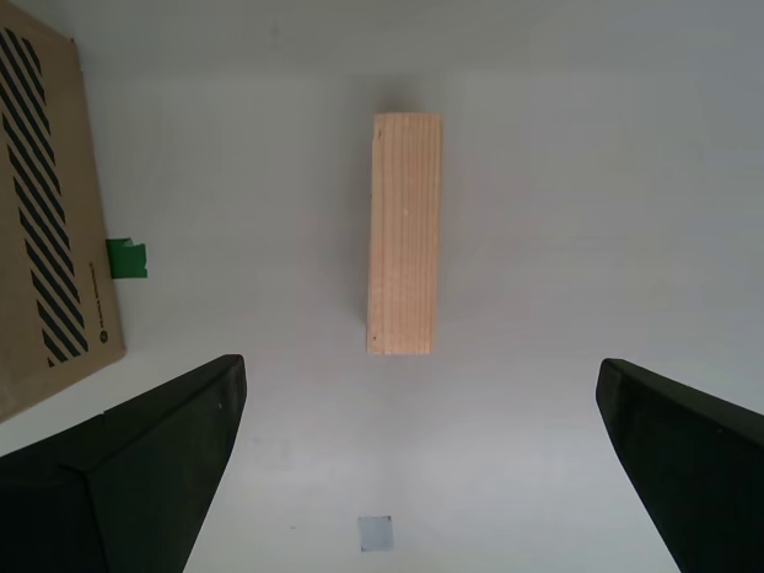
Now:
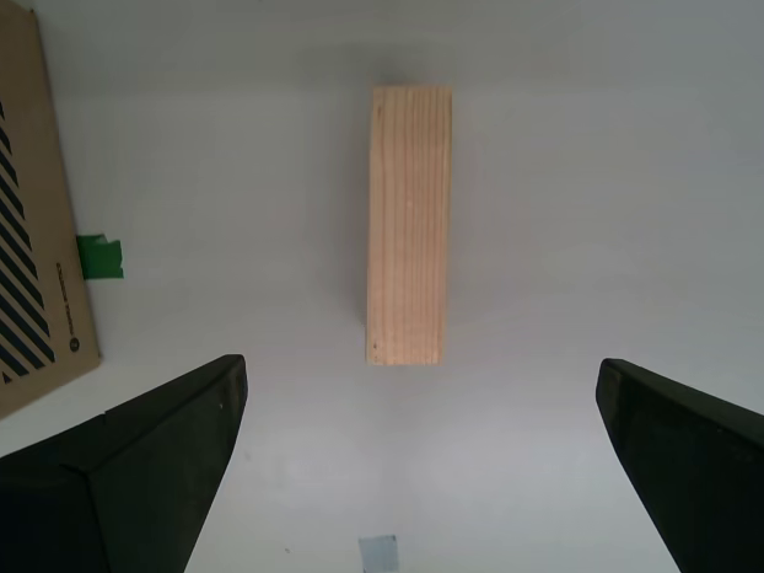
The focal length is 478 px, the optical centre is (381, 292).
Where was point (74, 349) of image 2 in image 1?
[103, 341]
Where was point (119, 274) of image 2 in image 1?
[144, 274]
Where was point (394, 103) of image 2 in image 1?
[393, 127]
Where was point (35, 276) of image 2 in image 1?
[72, 273]
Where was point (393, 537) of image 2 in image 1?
[388, 517]
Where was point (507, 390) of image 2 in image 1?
[494, 382]
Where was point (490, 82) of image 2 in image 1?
[477, 108]
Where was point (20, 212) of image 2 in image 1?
[61, 217]
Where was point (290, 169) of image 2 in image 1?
[300, 182]
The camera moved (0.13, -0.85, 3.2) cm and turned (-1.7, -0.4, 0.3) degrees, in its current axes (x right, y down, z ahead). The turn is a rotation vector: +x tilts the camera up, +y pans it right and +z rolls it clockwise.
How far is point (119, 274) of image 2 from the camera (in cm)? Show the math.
Match in image 1: (144, 274)
Lens distortion: small
With the camera's turn undone = (144, 274) rotated by (1.7, 0.4, -0.3) degrees = (148, 261)
Parallax in x = 148 - 119 = 29 px
Pixels from centre = 148 - 381 = -233 px
Depth = (focal length * move right - pixels from centre * move ahead) / parallax = (478 * 0.13 - (-233) * 3.2) / 29 = (62.14 - (-745.6)) / 29 = 807.74 / 29 = 27.9 cm
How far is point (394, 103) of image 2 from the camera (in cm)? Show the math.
Match in image 1: (393, 127)
Lens distortion: small
With the camera's turn undone = (393, 127) rotated by (1.7, 0.4, -0.3) degrees = (396, 111)
Parallax in y = 111 - 103 = 8 px, too small to triangulate
Depth ≈ 20.5 cm
